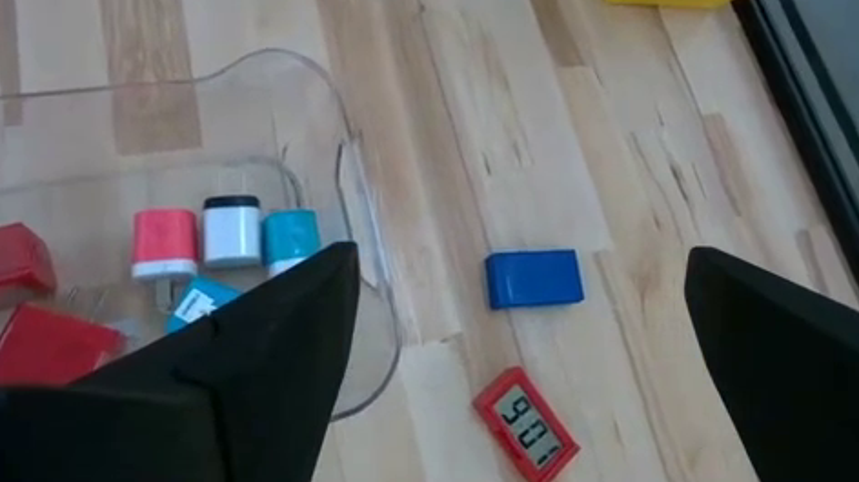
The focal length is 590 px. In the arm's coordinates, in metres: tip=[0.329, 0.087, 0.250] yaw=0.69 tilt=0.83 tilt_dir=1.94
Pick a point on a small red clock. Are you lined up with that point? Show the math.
Small red clock: at (528, 430)
Where the gripper would land if lowered vertically: (337, 377)
Error right in the picture ≈ 0.113 m
Error up in the picture ≈ -0.028 m
Picture right, in the arm's axes = (cos(yaw), sin(yaw)) = (cos(0.69), sin(0.69)) = (0.771, 0.637)
Picture up, in the arm's axes = (-sin(yaw), cos(yaw)) = (-0.637, 0.771)
Move = error right × picture right + error up × picture up = 0.113 × (0.771, 0.637) + (-0.028) × (-0.637, 0.771) = (0.105, 0.050) m
New position = tip + move = (0.329, 0.087) + (0.105, 0.050) = (0.434, 0.137) m
Distance to move = √(0.105² + 0.050²) = 0.116 m
Lined up (within 0.02 m)? 0.116 ≥ 0.02, so no
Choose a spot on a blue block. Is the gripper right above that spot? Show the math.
Blue block: at (532, 277)
Where the gripper would land if lowered vertically: (337, 377)
Error right in the picture ≈ 0.117 m
Error up in the picture ≈ 0.064 m
Picture right, in the arm's axes = (cos(yaw), sin(yaw)) = (cos(0.69), sin(0.69)) = (0.771, 0.637)
Picture up, in the arm's axes = (-sin(yaw), cos(yaw)) = (-0.637, 0.771)
Move = error right × picture right + error up × picture up = 0.117 × (0.771, 0.637) + 0.064 × (-0.637, 0.771) = (0.049, 0.124) m
New position = tip + move = (0.329, 0.087) + (0.049, 0.124) = (0.378, 0.211) m
Distance to move = √(0.049² + 0.124²) = 0.133 m
Lined up (within 0.02 m)? 0.133 ≥ 0.02, so no
